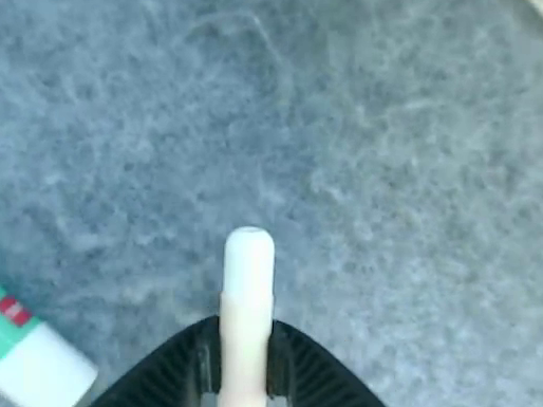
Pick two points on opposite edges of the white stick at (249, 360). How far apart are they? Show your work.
True span: about 1.2 cm
Edge pixels: (221, 359), (267, 361)
Span in the image = sqrt((267 - 221)^2 + (361 - 359)^2) = 46 px
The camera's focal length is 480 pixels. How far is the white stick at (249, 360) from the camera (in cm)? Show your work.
Depth = focal length * true span / span in the image = 480 * 1.2 / 46 = 12.5 cm
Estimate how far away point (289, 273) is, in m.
0.136
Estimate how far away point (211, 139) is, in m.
0.129
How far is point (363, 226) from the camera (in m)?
0.133
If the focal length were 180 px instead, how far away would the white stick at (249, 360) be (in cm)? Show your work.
Depth = focal length * true span / span in the image = 180 * 1.2 / 46 = 4.7 cm
